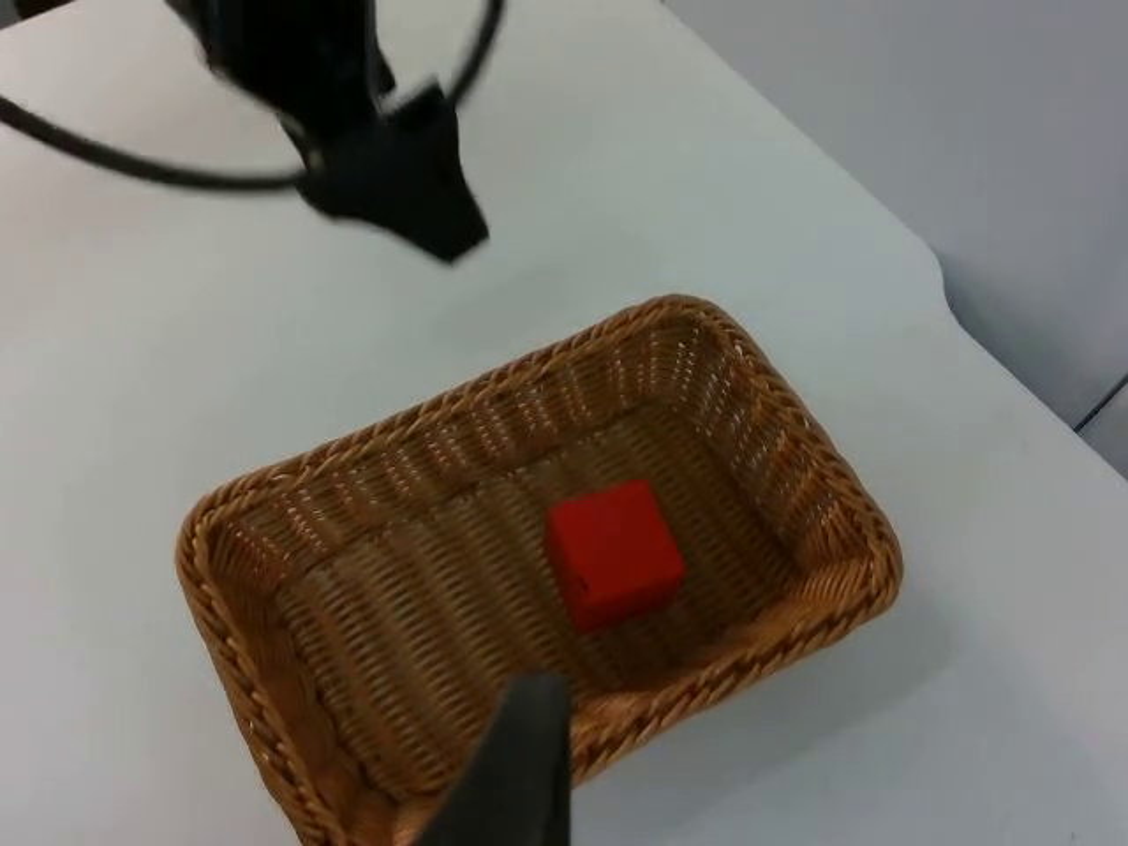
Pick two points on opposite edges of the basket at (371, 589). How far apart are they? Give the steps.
True size ~ 29.3 cm
Opposite edges: (232, 707), (832, 446)
Size in the image = sqrt((832 - 232)**2 + (707 - 446)**2) = 654 px
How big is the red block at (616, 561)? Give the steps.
True size ~ 6.3 cm
Opposite edges: (594, 494), (634, 616)
Size in the image = sqrt((634 - 594)**2 + (616 - 494)**2) = 128 px
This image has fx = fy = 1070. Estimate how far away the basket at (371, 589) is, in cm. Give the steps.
Distance = focal length * true size / size in the image = 1070 * 29.3 / 654 = 47.9 cm
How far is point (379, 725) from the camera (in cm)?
48.9
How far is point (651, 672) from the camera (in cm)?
51.0
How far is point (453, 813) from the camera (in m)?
0.084
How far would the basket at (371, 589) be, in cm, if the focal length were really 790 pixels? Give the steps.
Distance = focal length * true size / size in the image = 790 * 29.3 / 654 = 35.4 cm
